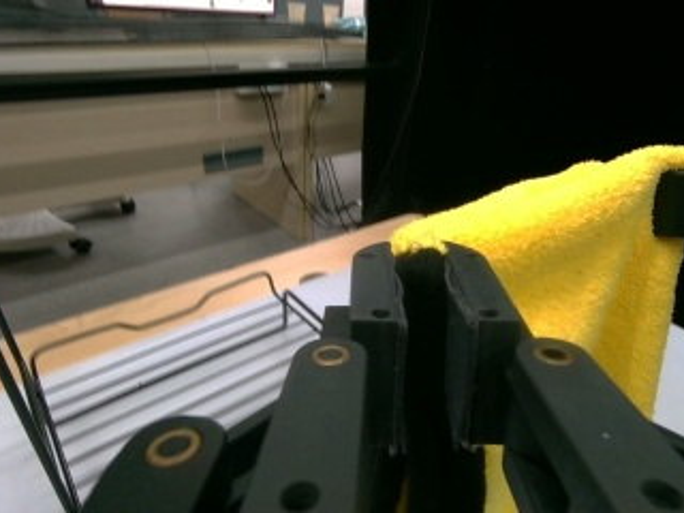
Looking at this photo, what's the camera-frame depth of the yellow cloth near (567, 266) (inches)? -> 4.6 inches.
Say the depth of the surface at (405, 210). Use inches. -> 64.5 inches.
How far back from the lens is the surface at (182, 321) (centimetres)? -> 46.9 centimetres.
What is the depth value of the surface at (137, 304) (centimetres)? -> 49.3 centimetres.
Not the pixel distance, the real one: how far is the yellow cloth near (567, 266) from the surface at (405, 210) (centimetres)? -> 154.0 centimetres.
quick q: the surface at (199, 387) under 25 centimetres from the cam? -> Nope.
